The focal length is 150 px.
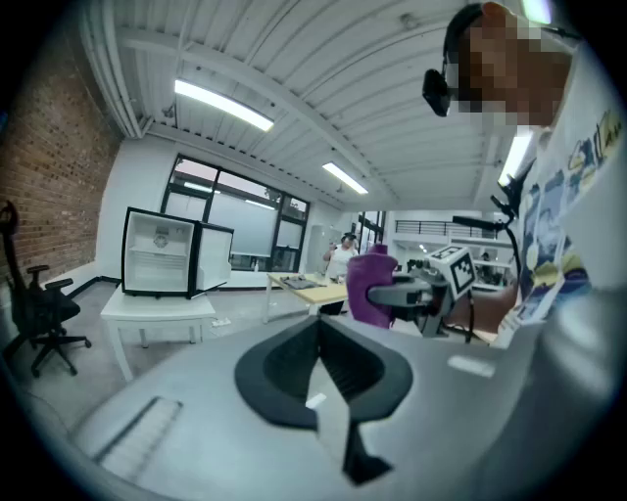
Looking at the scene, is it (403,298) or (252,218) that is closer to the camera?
(403,298)

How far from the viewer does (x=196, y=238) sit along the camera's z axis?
65.5cm

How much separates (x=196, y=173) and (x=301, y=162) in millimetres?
2000

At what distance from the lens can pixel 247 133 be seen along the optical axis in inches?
71.59

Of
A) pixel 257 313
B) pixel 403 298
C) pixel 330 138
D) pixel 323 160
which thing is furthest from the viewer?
pixel 323 160

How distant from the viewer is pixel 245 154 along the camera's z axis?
239.1cm

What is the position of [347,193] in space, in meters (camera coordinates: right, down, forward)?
(0.866, -1.358, 3.642)

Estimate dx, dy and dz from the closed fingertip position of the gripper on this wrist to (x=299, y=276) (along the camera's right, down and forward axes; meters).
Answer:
(-0.177, 0.310, 1.611)

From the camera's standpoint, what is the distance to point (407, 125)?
122.0 cm

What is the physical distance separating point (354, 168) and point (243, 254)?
2773 mm

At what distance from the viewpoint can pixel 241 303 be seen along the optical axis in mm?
2220

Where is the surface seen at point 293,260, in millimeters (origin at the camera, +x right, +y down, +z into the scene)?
(-531, 394, 3845)

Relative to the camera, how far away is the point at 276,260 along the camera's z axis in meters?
3.510

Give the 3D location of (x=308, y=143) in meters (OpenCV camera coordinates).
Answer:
(-0.083, -1.554, 1.978)

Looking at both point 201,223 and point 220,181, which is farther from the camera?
point 220,181

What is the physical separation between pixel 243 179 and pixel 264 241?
141.7 cm

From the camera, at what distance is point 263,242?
127.68 inches

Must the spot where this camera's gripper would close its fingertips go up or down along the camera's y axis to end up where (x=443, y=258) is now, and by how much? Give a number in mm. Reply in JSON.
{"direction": "up", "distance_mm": 31}

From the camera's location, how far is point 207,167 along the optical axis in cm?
228.5

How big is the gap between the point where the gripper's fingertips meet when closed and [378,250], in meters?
0.172

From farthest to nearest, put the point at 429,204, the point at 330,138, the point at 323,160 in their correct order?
1. the point at 429,204
2. the point at 323,160
3. the point at 330,138

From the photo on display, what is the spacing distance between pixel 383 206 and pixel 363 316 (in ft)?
12.940

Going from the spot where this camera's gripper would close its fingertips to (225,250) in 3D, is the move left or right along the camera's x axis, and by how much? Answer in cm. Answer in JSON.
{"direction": "left", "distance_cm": 61.8}

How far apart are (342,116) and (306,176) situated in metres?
1.833

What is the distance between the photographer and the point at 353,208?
13.693 feet

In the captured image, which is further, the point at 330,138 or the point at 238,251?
the point at 238,251

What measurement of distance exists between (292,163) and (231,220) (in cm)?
164.6
